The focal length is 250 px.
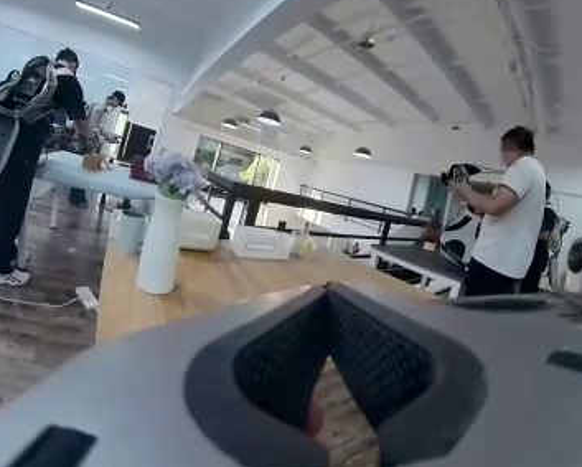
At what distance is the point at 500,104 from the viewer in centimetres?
360.6

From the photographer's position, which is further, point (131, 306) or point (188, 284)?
point (188, 284)

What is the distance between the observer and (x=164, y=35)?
4.145 m

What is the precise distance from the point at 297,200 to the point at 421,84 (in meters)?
4.773

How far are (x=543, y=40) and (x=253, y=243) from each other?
3.801 metres

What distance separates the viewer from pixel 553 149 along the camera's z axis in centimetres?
353.2

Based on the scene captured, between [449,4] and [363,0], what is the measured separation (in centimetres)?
119.4

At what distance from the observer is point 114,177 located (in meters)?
1.748

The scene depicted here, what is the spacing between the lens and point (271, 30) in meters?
1.455

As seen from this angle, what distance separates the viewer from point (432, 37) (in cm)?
248.9

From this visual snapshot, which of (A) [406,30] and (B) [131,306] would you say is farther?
(A) [406,30]

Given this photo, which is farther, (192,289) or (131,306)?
(192,289)

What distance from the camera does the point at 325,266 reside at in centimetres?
122.6

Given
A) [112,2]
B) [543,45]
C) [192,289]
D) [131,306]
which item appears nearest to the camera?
[131,306]

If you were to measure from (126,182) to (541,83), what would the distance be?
17.936ft

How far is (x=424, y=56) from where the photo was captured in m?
3.174

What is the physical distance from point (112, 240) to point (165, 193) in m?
0.396

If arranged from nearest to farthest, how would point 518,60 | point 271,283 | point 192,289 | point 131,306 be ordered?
point 131,306, point 192,289, point 271,283, point 518,60

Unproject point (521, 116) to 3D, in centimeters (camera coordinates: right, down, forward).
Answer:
(507.3, -225.3, 365.8)

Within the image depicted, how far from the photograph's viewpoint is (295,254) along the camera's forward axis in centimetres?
128.3

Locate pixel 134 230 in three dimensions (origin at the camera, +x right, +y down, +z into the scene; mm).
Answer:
(-482, 10, 732)

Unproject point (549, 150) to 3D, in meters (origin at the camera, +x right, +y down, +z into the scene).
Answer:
(5.718, -1.423, 3.596)

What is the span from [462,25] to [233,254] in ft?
12.459
